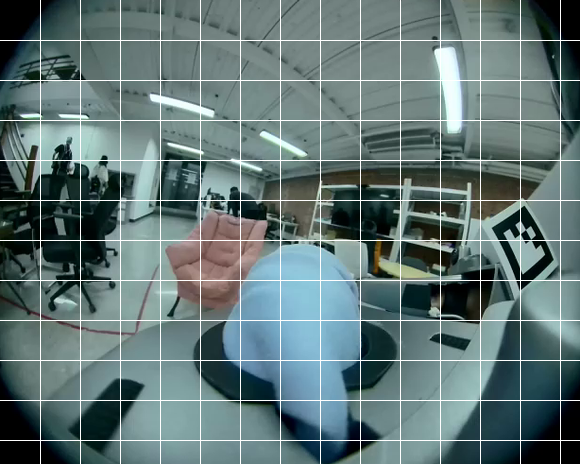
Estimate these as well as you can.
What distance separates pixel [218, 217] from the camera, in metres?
1.36
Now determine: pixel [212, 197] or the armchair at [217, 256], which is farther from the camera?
pixel [212, 197]
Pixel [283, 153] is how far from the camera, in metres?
4.23
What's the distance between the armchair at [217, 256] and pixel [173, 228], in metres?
3.39
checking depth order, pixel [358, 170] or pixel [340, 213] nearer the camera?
pixel [340, 213]
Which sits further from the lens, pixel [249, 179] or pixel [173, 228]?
pixel [249, 179]
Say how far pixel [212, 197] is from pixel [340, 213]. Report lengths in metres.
2.96
